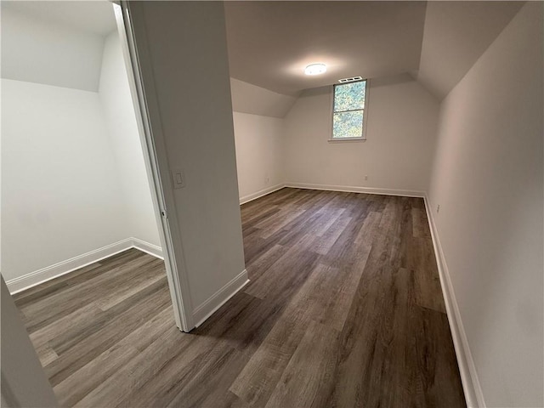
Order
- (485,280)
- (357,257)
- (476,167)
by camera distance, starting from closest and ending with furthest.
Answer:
1. (485,280)
2. (476,167)
3. (357,257)

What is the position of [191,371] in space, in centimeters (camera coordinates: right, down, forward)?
(-47, 99, 129)

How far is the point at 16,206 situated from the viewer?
200 cm

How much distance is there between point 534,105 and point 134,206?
10.6ft

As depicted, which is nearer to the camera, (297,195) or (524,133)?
(524,133)

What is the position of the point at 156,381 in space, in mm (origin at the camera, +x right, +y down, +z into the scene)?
(-654, 1006, 1241)

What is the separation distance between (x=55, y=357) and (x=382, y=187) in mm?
5485

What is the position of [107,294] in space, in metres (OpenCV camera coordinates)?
(-1.50, 0.82, 1.99)

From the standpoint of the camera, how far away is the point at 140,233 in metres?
2.74

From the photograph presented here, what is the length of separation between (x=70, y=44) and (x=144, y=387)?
2.74 m

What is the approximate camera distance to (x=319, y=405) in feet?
3.60

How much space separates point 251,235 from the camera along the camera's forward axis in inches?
124

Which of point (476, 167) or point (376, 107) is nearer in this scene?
point (476, 167)

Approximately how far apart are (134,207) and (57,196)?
685mm

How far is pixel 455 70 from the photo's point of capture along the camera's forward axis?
7.11 feet

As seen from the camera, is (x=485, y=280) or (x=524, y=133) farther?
(x=485, y=280)

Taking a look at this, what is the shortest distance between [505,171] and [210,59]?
5.80ft

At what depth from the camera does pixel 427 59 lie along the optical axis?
101 inches

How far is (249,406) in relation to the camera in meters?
1.10

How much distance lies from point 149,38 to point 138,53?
115 mm

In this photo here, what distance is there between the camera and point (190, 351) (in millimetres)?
1411

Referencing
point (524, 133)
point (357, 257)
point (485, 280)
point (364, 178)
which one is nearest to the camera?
point (524, 133)

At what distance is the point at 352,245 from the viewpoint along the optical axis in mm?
2709
